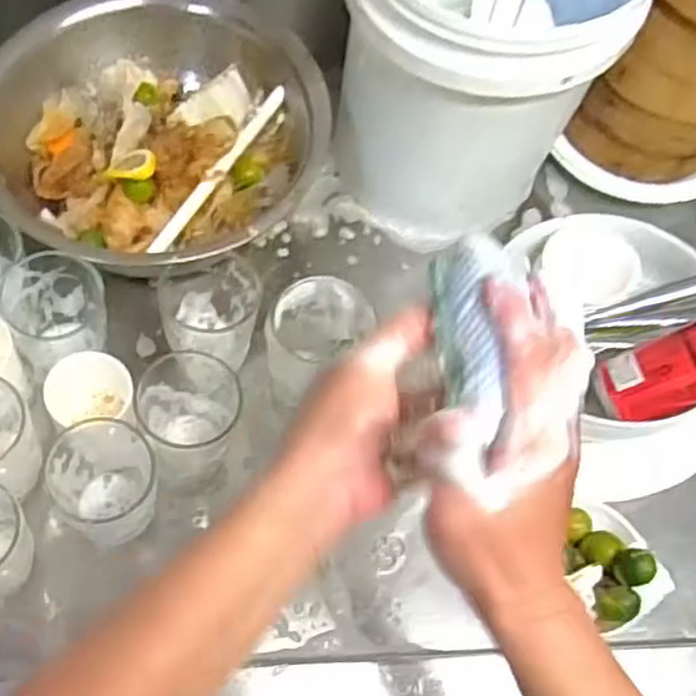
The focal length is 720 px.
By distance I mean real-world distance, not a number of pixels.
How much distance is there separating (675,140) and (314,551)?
1.755 ft

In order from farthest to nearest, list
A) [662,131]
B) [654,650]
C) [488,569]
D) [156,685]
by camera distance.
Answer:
[662,131]
[654,650]
[488,569]
[156,685]

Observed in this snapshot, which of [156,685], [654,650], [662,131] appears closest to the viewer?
[156,685]

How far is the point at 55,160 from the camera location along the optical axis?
670mm

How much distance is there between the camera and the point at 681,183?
2.589ft

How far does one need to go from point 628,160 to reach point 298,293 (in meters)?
0.35

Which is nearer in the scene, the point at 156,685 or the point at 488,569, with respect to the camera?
the point at 156,685

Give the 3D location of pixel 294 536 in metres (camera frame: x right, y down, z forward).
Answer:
(-0.027, 0.094, 0.349)

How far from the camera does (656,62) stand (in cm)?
69.9

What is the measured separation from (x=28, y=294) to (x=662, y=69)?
528mm

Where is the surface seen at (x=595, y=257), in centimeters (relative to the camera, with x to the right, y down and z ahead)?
(18.7, -5.8, 66.8)

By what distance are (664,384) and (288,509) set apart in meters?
0.35

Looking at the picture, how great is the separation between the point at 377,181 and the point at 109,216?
24.7 cm

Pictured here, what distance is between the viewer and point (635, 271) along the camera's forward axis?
2.193ft

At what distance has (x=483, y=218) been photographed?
2.483ft

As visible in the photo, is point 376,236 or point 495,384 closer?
point 495,384

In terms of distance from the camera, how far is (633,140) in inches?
29.44

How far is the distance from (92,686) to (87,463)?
25.2cm

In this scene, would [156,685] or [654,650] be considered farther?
[654,650]

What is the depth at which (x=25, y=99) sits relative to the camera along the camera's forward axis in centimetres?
65.4

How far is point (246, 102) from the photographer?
2.334 ft

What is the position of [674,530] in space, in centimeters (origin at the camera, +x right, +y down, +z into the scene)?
(25.1, 15.4, 62.0)

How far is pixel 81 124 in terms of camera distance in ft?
2.29
